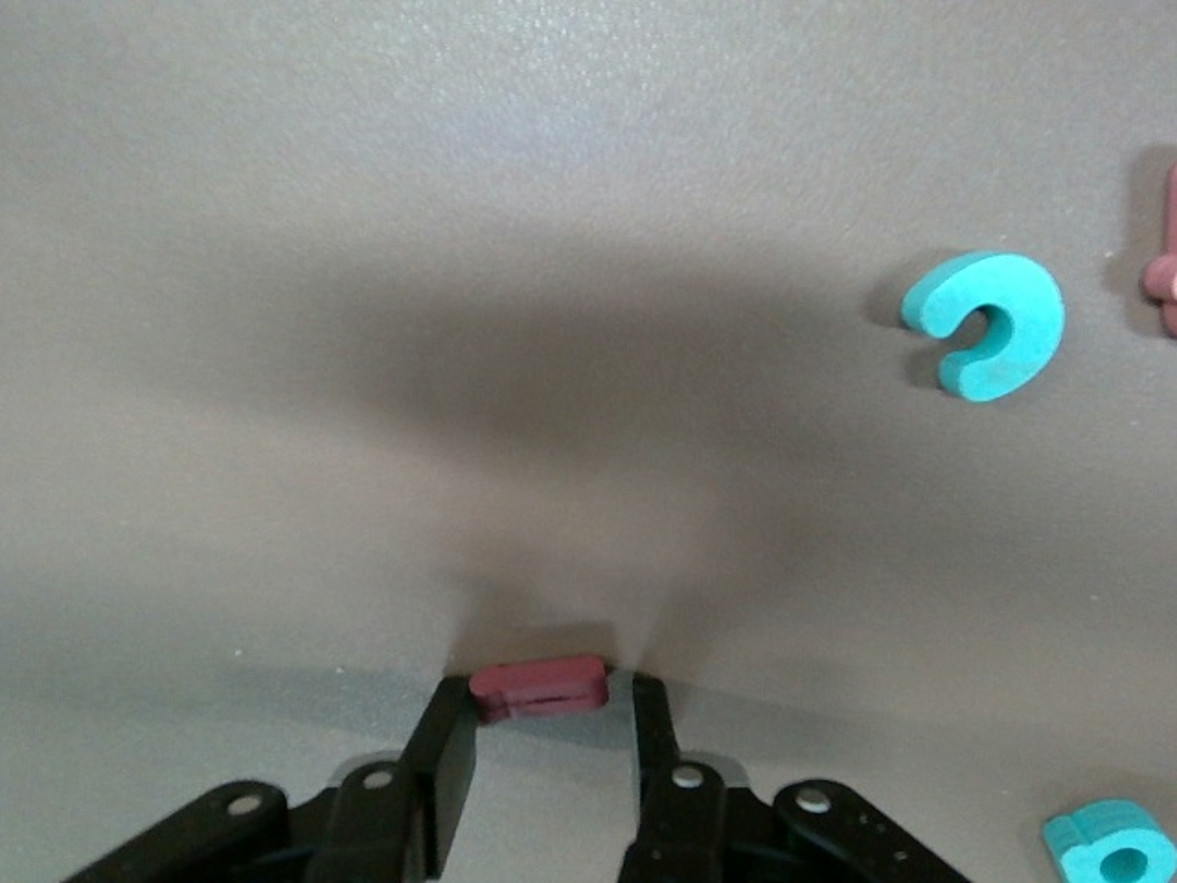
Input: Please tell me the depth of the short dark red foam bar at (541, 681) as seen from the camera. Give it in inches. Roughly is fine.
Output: Close to 6 in.
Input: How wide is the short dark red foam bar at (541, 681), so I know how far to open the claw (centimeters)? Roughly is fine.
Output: Roughly 1 cm.
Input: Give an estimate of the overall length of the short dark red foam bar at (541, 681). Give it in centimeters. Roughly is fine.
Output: Estimated 3 cm.
